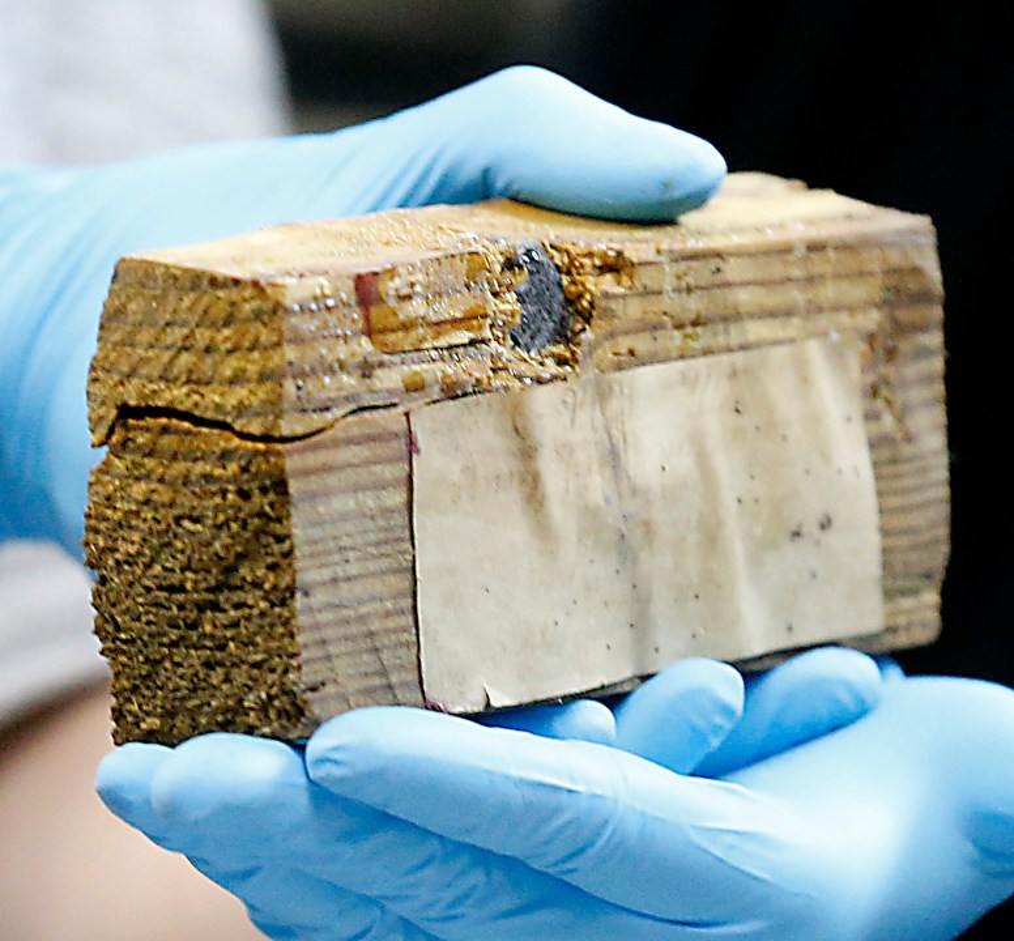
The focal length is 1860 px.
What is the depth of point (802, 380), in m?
0.342
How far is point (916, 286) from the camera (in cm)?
35.5
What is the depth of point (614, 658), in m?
0.327
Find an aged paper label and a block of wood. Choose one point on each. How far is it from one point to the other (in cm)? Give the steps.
Aged paper label: pixel (644, 522), depth ≈ 32.9 cm
Block of wood: pixel (510, 455), depth ≈ 31.3 cm
Gap in the image plane ≈ 2.6 cm
Depth gap = 32.9 − 31.3 = 1.6 cm
Straight-line distance = √(gap in the image plane² + depth gap²) = √(2.6² + 1.6²) = 3.1 cm
